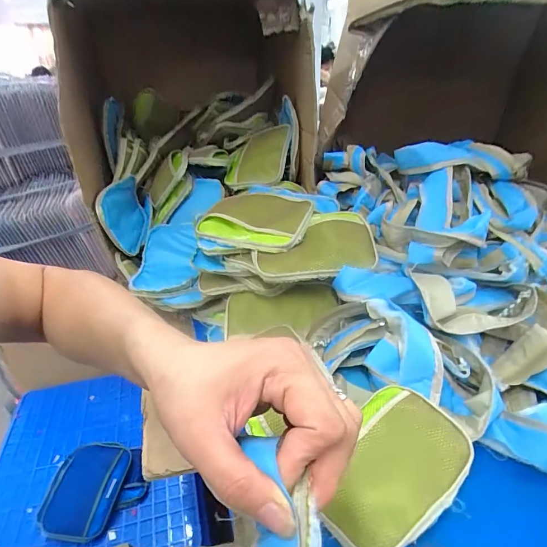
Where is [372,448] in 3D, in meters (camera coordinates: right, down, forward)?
(0.113, 0.203, 0.414)

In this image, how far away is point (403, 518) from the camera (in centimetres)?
36.2

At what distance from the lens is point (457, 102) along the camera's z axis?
1062mm

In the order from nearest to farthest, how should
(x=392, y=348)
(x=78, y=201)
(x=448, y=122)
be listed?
(x=392, y=348)
(x=78, y=201)
(x=448, y=122)

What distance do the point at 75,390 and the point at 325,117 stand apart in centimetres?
94.9

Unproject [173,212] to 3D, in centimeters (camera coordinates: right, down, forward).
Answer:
(-22.3, -13.0, 83.7)

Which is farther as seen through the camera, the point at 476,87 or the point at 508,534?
the point at 476,87

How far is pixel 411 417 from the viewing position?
43.5 centimetres

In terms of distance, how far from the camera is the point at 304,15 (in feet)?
2.280

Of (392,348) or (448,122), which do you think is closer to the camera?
(392,348)

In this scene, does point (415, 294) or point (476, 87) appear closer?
point (415, 294)

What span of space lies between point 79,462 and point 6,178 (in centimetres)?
78.1

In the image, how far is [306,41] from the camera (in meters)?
0.714

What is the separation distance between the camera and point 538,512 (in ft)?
1.289

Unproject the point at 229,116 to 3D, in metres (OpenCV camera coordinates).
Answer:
(-0.111, -0.374, 0.951)

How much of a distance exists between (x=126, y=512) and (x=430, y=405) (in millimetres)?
638

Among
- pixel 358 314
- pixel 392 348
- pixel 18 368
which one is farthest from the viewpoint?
pixel 18 368

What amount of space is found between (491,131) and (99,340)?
123.8 cm

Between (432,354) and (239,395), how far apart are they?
368 millimetres

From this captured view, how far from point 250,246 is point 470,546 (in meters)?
0.471

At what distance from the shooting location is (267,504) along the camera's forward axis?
0.162 metres

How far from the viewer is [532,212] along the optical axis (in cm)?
67.4

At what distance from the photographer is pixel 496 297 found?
58.1cm
